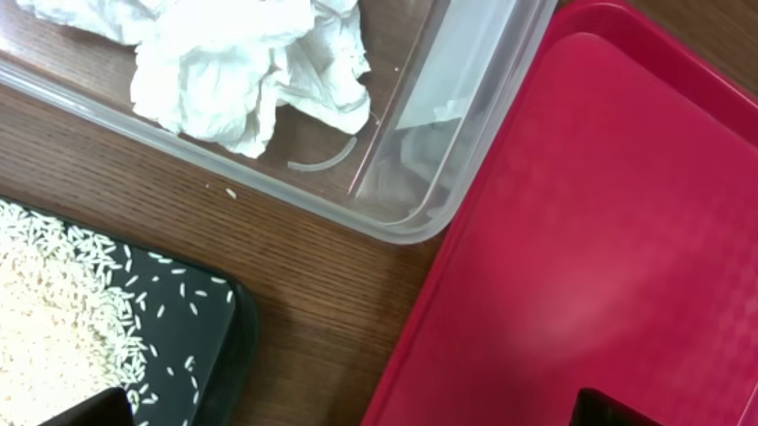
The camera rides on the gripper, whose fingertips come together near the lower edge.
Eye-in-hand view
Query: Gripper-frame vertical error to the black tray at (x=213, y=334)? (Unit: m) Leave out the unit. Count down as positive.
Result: 0.065
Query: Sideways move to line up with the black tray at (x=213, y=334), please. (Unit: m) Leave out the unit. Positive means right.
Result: -0.071
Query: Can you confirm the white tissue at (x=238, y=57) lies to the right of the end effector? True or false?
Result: false
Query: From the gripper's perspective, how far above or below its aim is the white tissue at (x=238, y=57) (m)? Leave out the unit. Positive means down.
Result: -0.063
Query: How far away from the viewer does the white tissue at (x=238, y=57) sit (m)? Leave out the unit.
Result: 0.178
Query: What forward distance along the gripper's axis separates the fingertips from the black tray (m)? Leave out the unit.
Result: 0.115
